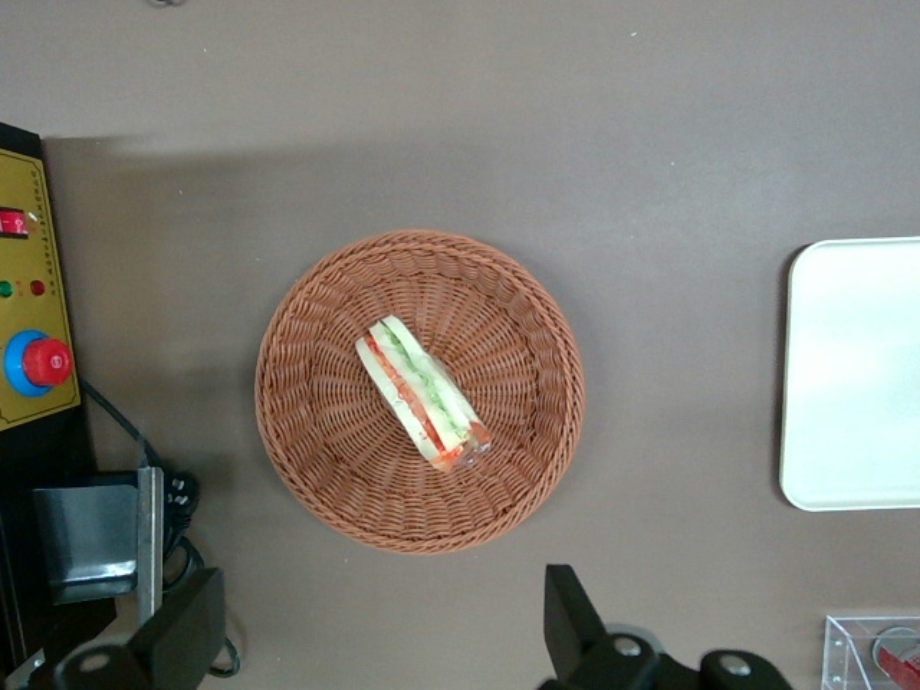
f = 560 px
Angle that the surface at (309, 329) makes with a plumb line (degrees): 34°
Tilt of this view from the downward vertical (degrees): 7°
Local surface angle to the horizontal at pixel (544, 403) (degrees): 60°
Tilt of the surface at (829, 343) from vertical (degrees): 90°
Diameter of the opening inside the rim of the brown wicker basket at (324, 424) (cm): 27 centimeters
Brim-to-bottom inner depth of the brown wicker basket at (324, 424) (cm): 4 centimeters
